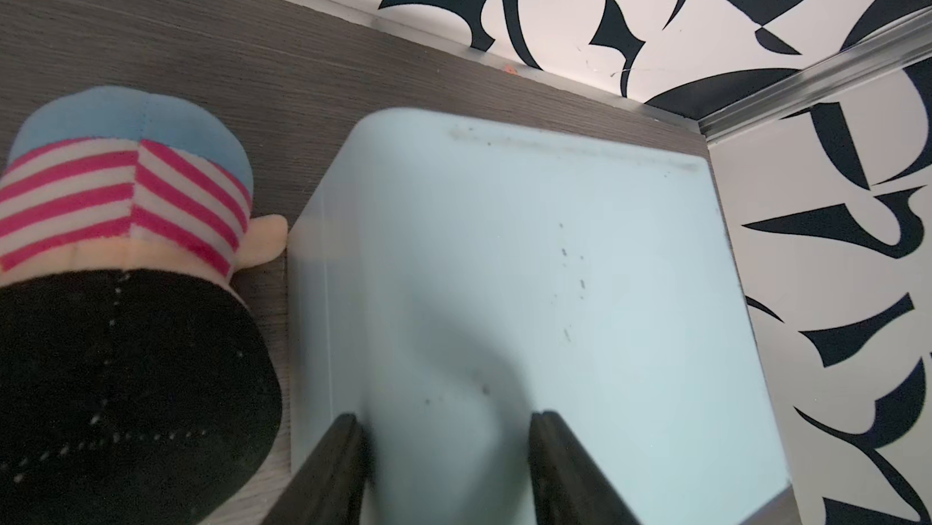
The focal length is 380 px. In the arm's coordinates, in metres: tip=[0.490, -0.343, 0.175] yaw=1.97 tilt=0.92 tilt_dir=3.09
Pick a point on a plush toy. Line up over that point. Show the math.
Plush toy: pixel (84, 391)
Going straight down, the gripper lands at: (439, 437)
Offset right in the image: about -0.082 m
Offset up in the image: about 0.011 m
Image right, in the arm's axes = (cos(yaw), sin(yaw)) = (cos(1.97), sin(1.97)) = (-0.389, 0.921)
Image up, in the arm's axes = (-sin(yaw), cos(yaw)) = (-0.921, -0.389)
Move = offset right * image right + offset up * image up = -0.082 * (-0.389, 0.921) + 0.011 * (-0.921, -0.389) = (0.022, -0.080) m
Target = tip + move = (0.490, -0.343) + (0.022, -0.080) = (0.512, -0.423) m
Distance to move = sqrt(0.022^2 + (-0.080)^2) = 0.083 m
Lined up before moving (within 0.02 m)? 0.083 >= 0.02, so no
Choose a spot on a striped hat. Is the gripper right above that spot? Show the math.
Striped hat: pixel (126, 163)
Going straight down, the gripper lands at: (439, 437)
Offset right in the image: about -0.091 m
Offset up in the image: about 0.084 m
Image right, in the arm's axes = (cos(yaw), sin(yaw)) = (cos(1.97), sin(1.97)) = (-0.389, 0.921)
Image up, in the arm's axes = (-sin(yaw), cos(yaw)) = (-0.921, -0.389)
Move = offset right * image right + offset up * image up = -0.091 * (-0.389, 0.921) + 0.084 * (-0.921, -0.389) = (-0.042, -0.116) m
Target = tip + move = (0.490, -0.343) + (-0.042, -0.116) = (0.448, -0.459) m
Distance to move = sqrt((-0.042)^2 + (-0.116)^2) = 0.123 m
Lined up (within 0.02 m)? 0.123 >= 0.02, so no
